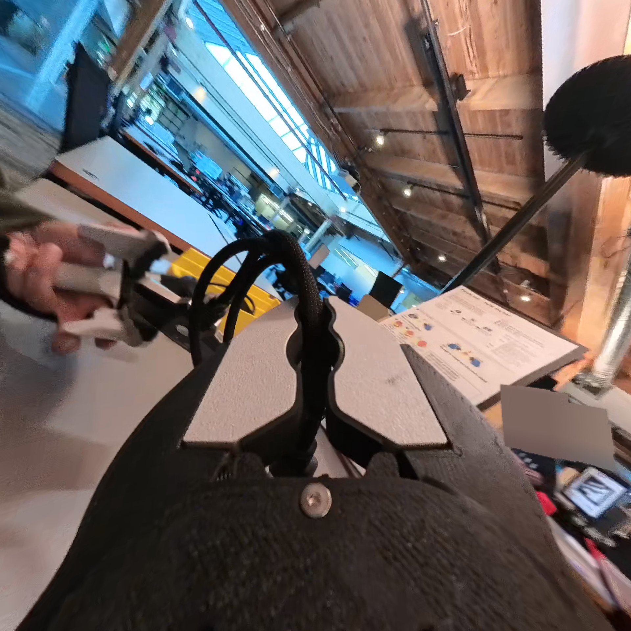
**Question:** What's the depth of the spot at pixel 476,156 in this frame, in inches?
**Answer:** 141.3 in

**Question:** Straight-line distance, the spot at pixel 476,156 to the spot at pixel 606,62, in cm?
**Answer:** 346.8 cm

